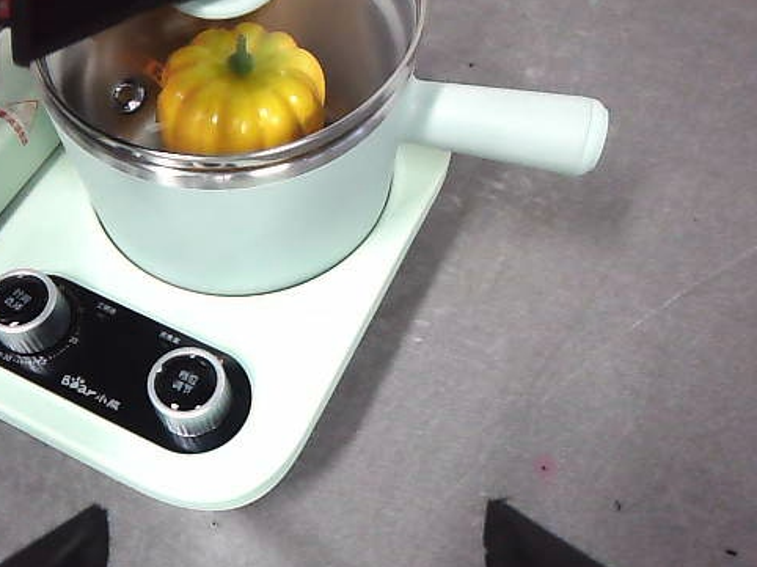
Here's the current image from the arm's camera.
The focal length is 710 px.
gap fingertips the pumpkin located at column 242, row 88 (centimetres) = 24.8
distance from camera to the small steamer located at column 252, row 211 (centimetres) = 27.7
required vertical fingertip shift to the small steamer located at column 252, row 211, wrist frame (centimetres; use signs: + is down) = -2.5
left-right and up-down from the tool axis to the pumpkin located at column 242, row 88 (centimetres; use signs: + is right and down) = (-2.3, -6.9)
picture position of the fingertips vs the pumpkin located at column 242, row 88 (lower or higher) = lower
